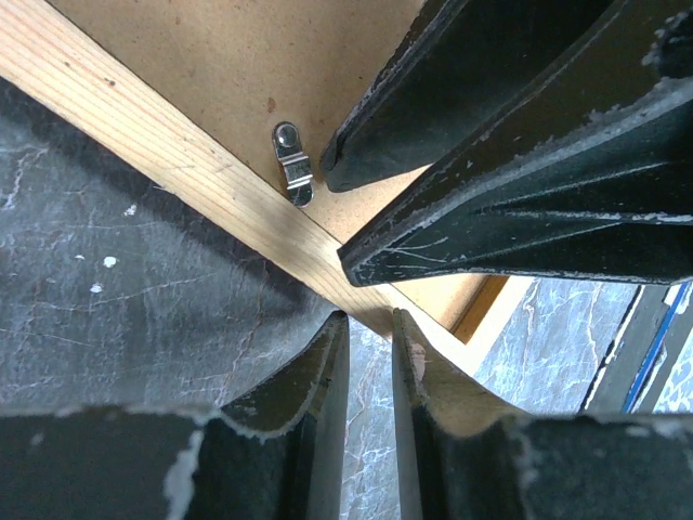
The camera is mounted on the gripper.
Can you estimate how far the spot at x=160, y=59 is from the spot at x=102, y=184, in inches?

1.3 inches.

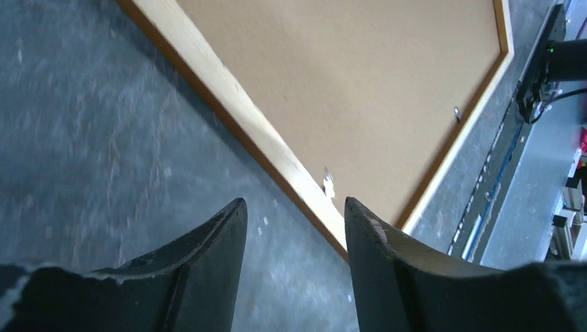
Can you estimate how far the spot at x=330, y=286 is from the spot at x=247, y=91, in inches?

7.0 inches.

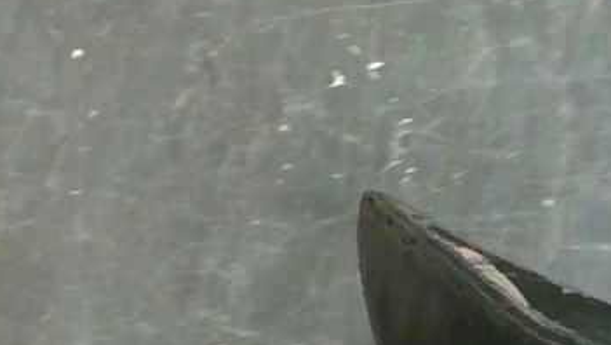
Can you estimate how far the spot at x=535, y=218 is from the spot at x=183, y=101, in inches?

9.1 inches.

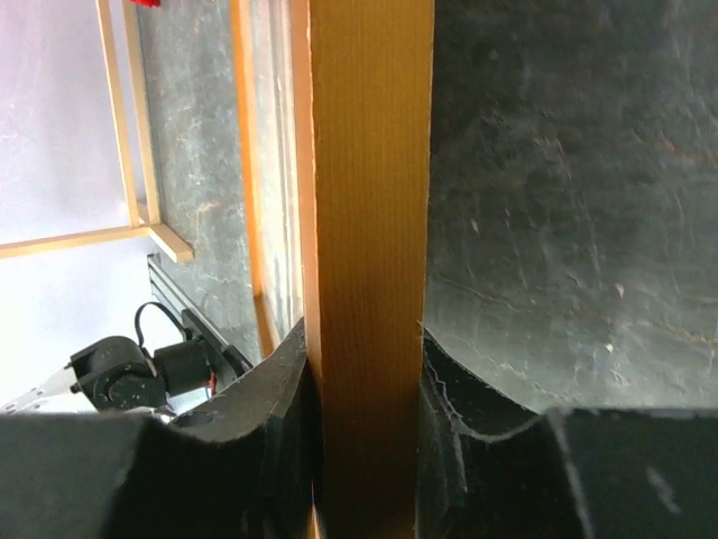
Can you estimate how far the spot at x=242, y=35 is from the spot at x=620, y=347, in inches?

13.4 inches.

